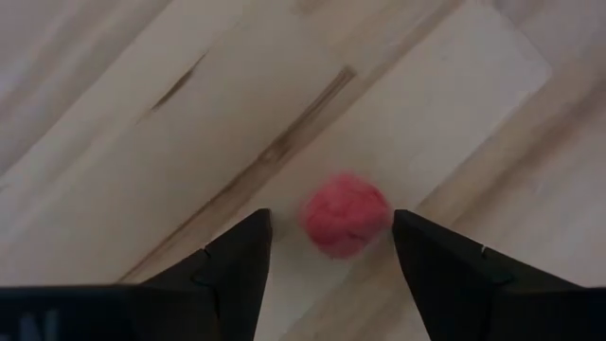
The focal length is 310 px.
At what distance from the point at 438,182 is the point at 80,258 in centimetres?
12.9

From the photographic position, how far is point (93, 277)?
107 millimetres

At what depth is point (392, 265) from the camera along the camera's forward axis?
110mm

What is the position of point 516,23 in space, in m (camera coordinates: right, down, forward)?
(0.073, -0.052, 0.104)

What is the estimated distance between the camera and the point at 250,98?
104 mm

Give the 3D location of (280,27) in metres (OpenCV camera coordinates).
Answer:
(-0.008, -0.049, 0.103)

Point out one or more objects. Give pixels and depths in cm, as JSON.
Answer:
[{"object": "small red ball", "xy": [344, 213], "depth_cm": 10.6}]

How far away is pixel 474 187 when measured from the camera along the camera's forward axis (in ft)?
0.355

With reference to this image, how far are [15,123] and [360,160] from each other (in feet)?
0.386

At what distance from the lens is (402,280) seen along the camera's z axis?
0.361ft

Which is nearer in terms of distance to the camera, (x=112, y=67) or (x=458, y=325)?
(x=458, y=325)

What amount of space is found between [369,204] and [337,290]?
0.109 feet

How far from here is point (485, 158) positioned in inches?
4.23

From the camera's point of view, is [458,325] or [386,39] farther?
[386,39]

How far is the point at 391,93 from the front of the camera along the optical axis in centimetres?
10.5

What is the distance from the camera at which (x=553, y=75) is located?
0.348ft

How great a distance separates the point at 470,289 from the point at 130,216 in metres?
0.105
